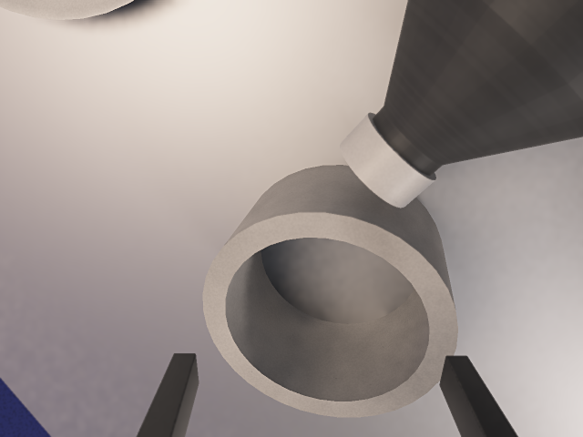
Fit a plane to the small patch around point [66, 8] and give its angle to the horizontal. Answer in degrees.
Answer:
28°
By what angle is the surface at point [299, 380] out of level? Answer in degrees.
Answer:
90°
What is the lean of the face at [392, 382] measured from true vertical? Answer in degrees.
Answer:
0°
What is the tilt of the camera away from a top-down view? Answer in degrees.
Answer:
29°
